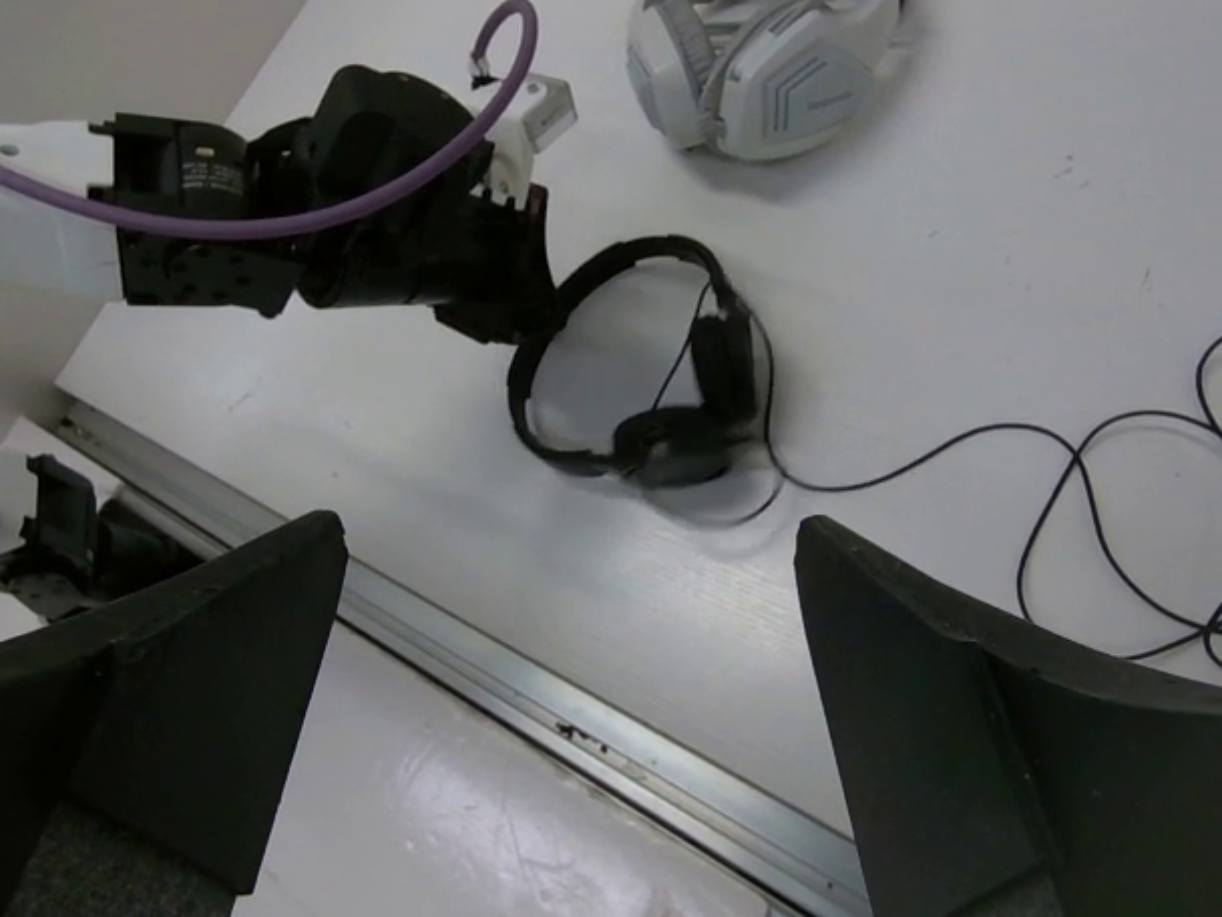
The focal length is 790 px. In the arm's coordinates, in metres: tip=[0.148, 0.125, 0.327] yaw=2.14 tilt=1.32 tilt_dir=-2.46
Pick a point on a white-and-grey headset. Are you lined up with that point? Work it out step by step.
White-and-grey headset: at (780, 43)
Where the gripper would land, going straight down: (823, 696)
Gap right in the picture ≈ 0.030 m (measured in the arm's xy plane; from this camera angle, the point appears left of the landing spot)
Gap up in the picture ≈ 0.361 m
Picture right, in the arm's axes = (cos(yaw), sin(yaw)) = (cos(2.14), sin(2.14)) = (-0.539, 0.842)
Picture up, in the arm's axes = (-sin(yaw), cos(yaw)) = (-0.842, -0.539)
Move = gap right · picture right + gap up · picture up = 0.030 · (-0.539, 0.842) + 0.361 · (-0.842, -0.539) = (-0.320, -0.169) m
Target = tip + move = (0.148, 0.125) + (-0.320, -0.169) = (-0.172, -0.044) m
Length of the move = √((-0.320)² + (-0.169)²) = 0.362 m
Lined up (within 0.02 m)? 0.362 ≥ 0.02, so no
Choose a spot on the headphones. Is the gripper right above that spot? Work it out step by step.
Headphones: at (636, 364)
Where the gripper would land, going straight down: (823, 696)
Gap right in the picture ≈ -0.100 m
Gap up in the picture ≈ 0.217 m
Picture right, in the arm's axes = (cos(yaw), sin(yaw)) = (cos(2.14), sin(2.14)) = (-0.539, 0.842)
Picture up, in the arm's axes = (-sin(yaw), cos(yaw)) = (-0.842, -0.539)
Move = gap right · picture right + gap up · picture up = -0.100 · (-0.539, 0.842) + 0.217 · (-0.842, -0.539) = (-0.129, -0.201) m
Target = tip + move = (0.148, 0.125) + (-0.129, -0.201) = (0.019, -0.076) m
Length of the move = √((-0.129)² + (-0.201)²) = 0.239 m
Lined up (within 0.02 m)? 0.239 ≥ 0.02, so no
